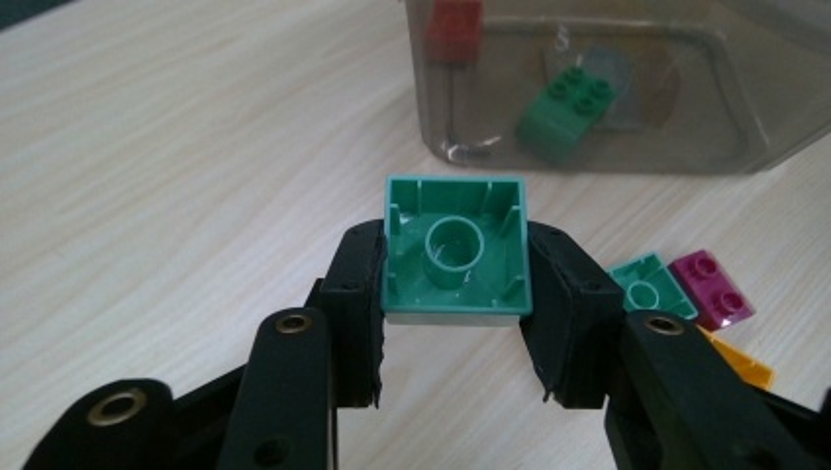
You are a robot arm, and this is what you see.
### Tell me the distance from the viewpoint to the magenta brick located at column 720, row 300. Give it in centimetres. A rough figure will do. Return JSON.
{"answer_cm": 17}

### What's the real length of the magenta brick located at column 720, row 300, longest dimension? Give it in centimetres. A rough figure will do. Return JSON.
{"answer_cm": 3}

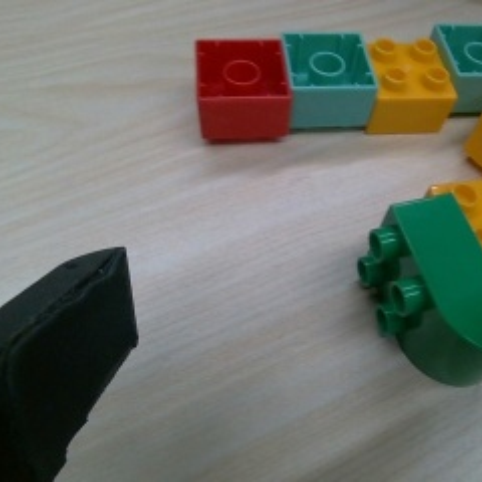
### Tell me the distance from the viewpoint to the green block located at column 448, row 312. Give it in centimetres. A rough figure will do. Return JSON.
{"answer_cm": 10}

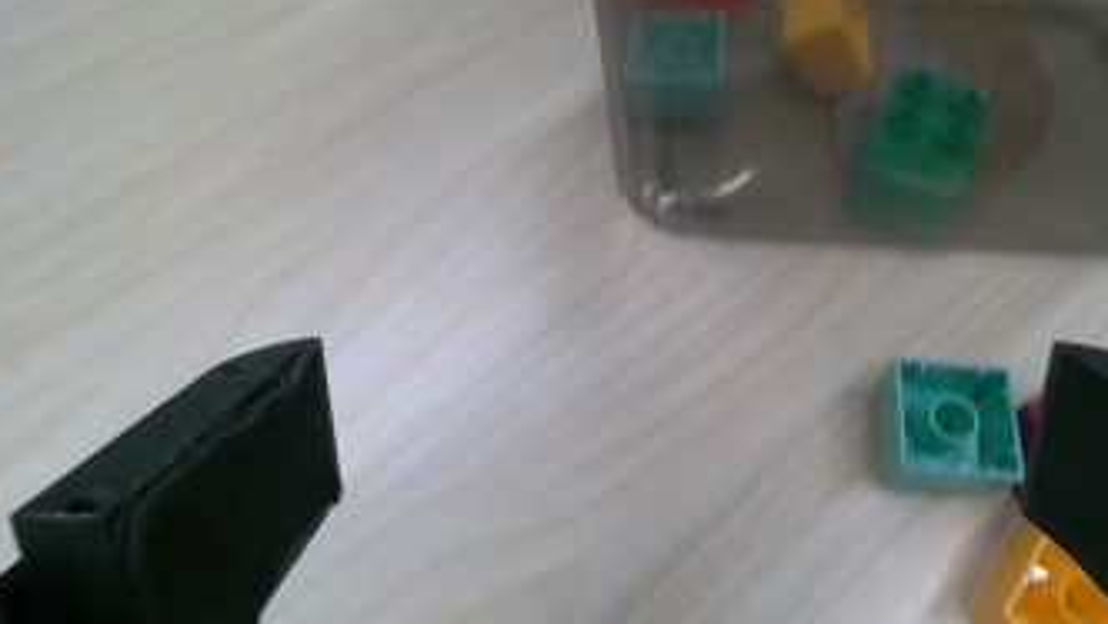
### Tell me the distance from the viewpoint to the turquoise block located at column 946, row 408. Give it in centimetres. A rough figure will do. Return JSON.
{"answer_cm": 20}

